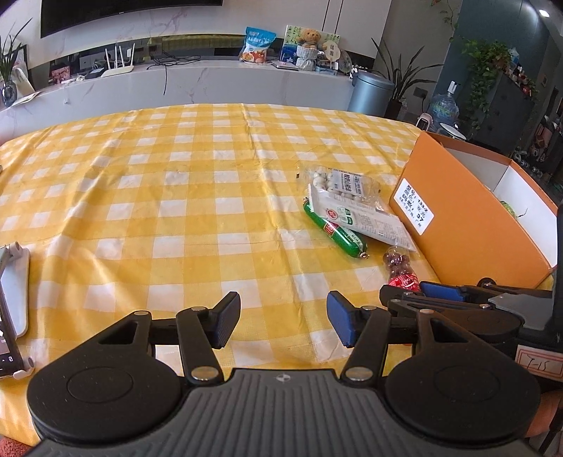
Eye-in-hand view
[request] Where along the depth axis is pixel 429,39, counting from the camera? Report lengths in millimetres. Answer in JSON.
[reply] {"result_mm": 1470}
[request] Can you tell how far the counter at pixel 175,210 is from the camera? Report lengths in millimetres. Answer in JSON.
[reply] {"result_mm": 264}
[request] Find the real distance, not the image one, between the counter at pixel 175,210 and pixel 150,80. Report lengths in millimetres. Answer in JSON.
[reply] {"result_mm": 1352}
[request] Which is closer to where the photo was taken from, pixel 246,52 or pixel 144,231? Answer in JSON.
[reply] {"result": "pixel 144,231"}
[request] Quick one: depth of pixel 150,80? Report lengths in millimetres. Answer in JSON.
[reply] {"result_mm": 1133}
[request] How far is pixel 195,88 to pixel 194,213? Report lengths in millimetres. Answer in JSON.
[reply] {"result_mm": 1349}
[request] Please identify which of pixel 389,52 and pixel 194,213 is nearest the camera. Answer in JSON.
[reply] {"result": "pixel 194,213"}
